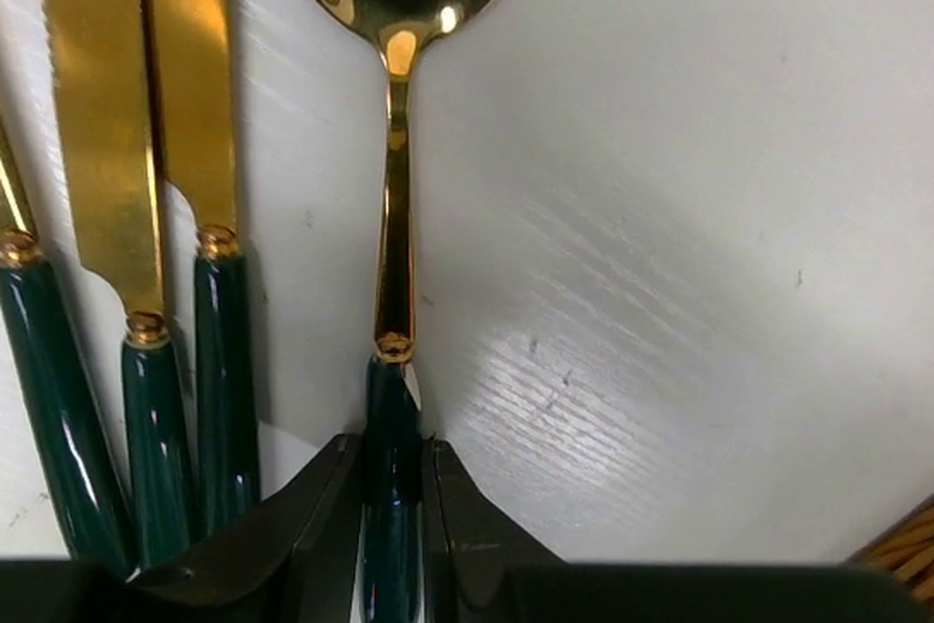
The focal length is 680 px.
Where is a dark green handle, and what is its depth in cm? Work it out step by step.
Location: (83, 484)
Endpoints: (33, 430), (97, 410)
Span in the image = √((97 - 33)² + (430 - 410)²) = 67 px
True span ≈ 1.3 cm
Distance from the camera = focal length × true span / span in the image = 680 × 1.3 / 67 = 13.2 cm
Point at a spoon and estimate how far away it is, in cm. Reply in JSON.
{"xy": [400, 0], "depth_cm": 10.0}
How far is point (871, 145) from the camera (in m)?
0.12
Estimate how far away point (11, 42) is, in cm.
10.4
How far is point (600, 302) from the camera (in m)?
0.13
